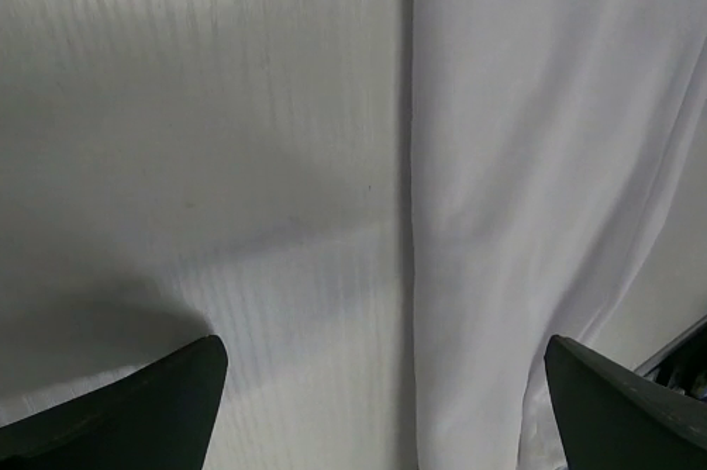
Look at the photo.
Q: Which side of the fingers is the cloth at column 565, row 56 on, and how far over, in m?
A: Right by 0.056 metres.
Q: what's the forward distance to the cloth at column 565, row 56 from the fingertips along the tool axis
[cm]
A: 8.0 centimetres.
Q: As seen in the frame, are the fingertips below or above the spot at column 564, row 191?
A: Below.
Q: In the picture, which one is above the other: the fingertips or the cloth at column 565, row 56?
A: The cloth at column 565, row 56.
